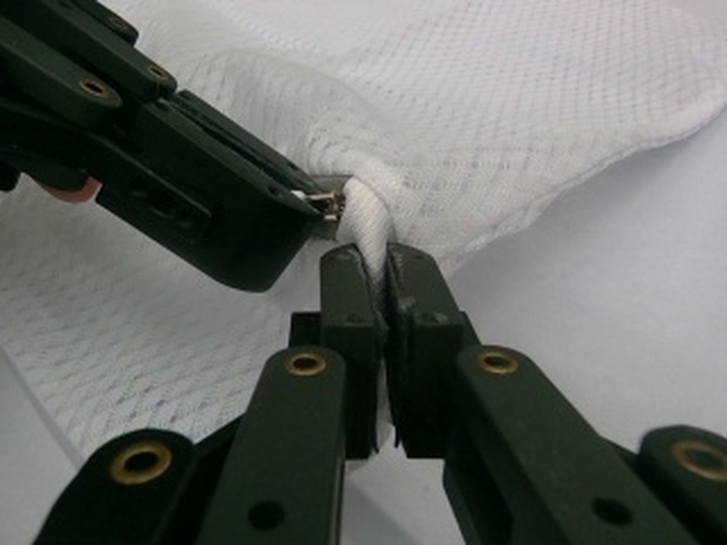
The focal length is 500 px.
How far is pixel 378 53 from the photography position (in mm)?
258

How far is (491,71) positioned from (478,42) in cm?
2.8

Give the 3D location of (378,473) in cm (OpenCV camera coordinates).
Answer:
(0.4, 5.3, 13.1)

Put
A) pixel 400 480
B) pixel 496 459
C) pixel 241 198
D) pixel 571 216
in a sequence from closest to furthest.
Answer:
pixel 496 459 → pixel 241 198 → pixel 400 480 → pixel 571 216

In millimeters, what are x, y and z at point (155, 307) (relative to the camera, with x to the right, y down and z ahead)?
(-72, 12, 167)

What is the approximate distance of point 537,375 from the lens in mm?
69

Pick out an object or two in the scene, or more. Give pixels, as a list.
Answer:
- mesh bag (371, 223)

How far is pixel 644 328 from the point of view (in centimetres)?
15.9

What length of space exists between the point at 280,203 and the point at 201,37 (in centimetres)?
23.5

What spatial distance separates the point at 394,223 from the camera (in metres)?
0.111

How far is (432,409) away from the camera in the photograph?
7.8cm

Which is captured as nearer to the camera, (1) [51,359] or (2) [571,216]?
(1) [51,359]

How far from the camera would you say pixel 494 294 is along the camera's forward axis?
16.5 centimetres

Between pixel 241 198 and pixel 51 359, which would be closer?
pixel 241 198

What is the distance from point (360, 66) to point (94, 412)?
0.197m

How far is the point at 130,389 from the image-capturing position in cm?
14.8

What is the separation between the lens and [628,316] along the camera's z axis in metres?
0.161

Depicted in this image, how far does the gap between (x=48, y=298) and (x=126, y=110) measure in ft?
0.332
